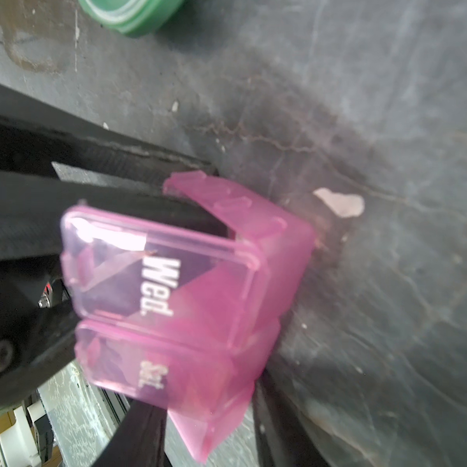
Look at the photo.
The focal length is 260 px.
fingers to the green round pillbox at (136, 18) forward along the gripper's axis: 2.8 centimeters
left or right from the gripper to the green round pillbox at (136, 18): left
